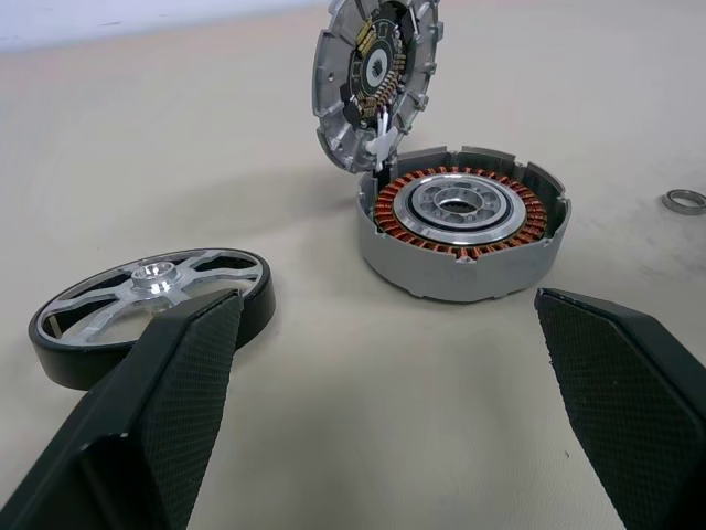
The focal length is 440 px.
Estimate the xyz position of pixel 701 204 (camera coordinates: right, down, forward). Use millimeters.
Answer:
(187, -32, 229)

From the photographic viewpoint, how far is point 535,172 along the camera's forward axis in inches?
8.32

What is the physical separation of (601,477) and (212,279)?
14.2 cm

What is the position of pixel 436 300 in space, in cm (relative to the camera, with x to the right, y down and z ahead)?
(3.6, 1.5, 18.7)

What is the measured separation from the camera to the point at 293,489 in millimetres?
119

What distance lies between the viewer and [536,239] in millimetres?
183

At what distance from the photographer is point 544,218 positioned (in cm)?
19.3

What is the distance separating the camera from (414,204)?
20.3cm

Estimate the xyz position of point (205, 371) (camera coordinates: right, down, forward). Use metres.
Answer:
(-0.027, 0.020, 0.080)

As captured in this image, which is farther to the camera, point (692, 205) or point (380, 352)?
point (692, 205)

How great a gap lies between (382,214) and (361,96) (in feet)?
0.179

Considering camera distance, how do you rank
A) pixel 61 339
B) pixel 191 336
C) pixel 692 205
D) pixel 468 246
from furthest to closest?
pixel 692 205 > pixel 468 246 > pixel 61 339 > pixel 191 336

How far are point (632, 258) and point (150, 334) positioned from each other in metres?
0.209

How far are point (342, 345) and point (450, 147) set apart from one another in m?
0.182

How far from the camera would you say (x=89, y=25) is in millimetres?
544

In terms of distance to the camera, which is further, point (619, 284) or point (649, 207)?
point (649, 207)

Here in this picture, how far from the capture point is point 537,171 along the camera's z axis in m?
0.210

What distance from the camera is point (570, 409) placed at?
0.089m

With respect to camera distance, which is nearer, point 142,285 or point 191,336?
point 191,336

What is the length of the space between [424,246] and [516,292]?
0.152 feet

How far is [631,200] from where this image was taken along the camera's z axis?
0.236m

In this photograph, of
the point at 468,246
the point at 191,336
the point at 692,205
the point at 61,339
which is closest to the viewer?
the point at 191,336

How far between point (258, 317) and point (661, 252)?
187 mm
